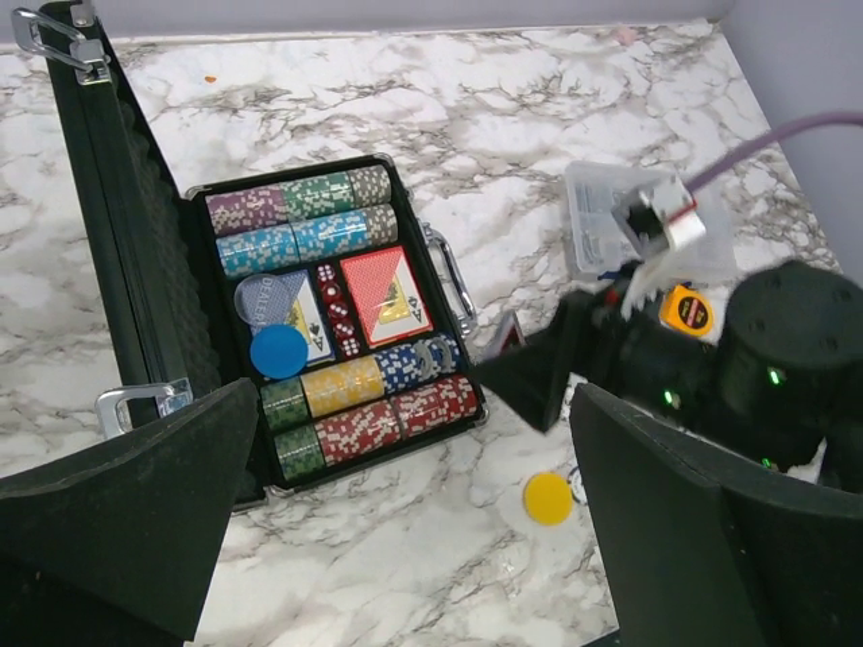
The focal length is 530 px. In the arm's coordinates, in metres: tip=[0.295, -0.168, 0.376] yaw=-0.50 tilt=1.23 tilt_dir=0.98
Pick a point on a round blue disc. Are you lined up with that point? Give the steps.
Round blue disc: at (277, 351)
Going straight down, the gripper lands at: (331, 479)
Offset right in the picture ≈ -0.055 m
Offset up in the picture ≈ 0.108 m
Picture right, in the arm's axes = (cos(yaw), sin(yaw)) = (cos(-0.50), sin(-0.50)) = (0.878, -0.479)
Picture up, in the arm's axes = (-sin(yaw), cos(yaw)) = (0.479, 0.878)
Move = offset right × picture right + offset up × picture up = -0.055 × (0.878, -0.479) + 0.108 × (0.479, 0.878) = (0.003, 0.121) m
Target = tip + move = (0.295, -0.168) + (0.003, 0.121) = (0.298, -0.047) m
Distance to move = √(0.003² + 0.121²) = 0.121 m
Lined up (within 0.02 m)? 0.121 ≥ 0.02, so no
